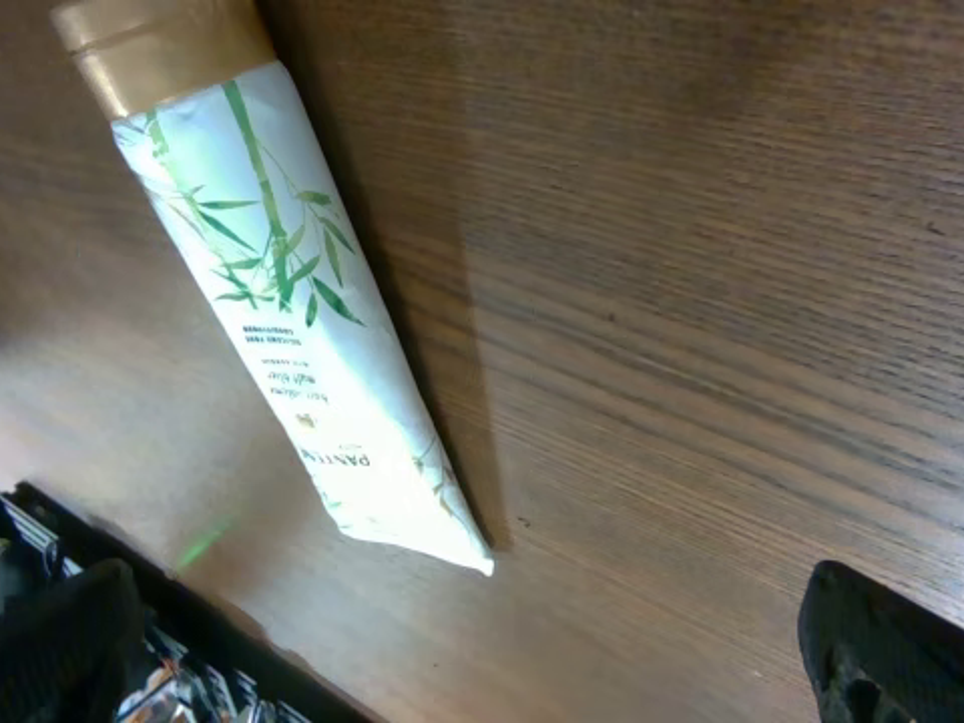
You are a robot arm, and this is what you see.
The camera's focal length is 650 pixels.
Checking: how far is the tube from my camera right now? 15 cm.
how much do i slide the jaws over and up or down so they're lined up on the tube Left 7 cm / up 7 cm.
